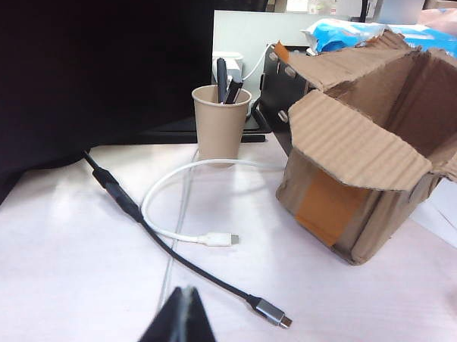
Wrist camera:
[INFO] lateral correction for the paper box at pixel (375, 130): right
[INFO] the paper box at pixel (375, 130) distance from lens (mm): 240
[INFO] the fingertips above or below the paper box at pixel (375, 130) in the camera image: below
